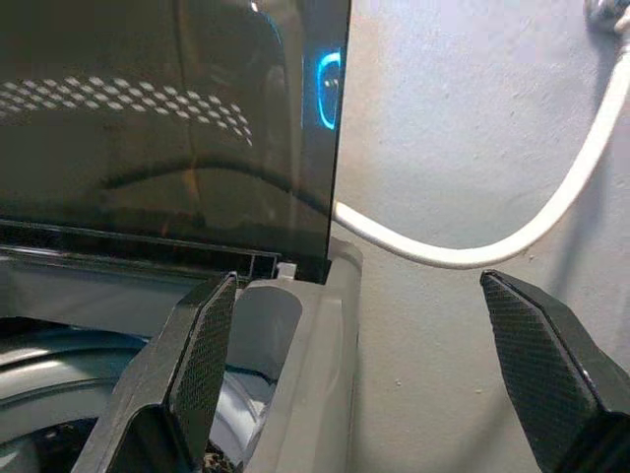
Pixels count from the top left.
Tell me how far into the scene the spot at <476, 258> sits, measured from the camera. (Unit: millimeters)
323 mm

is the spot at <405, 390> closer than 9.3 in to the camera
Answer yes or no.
no

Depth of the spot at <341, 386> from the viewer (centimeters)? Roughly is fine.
22 cm

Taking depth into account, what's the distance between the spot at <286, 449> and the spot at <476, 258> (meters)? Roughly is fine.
0.22 m

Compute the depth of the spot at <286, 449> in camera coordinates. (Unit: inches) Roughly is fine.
7 in

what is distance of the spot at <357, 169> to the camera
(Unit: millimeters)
481 mm

